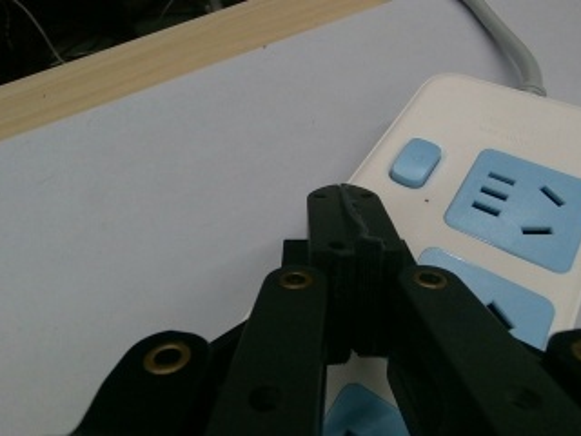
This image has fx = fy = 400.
Seen from the camera, of the small blue switch at pixel (416,162) and the spot at (31,227) the further one is the spot at (31,227).
Of the spot at (358,344) and the spot at (28,313), the more remote from the camera is the spot at (28,313).
Comparing the spot at (304,293) with the spot at (509,226), the nearer to the camera is the spot at (304,293).
From the lens, the spot at (126,202) is about 17.3 cm away.
The vector from the small blue switch at pixel (416,162) to the spot at (509,226) has a length of 3.3 cm.
The spot at (84,131) has a depth from the camera of 20.5 cm.
The 3D distance between the spot at (84,131) and the spot at (358,344) comes to 18.7 cm.
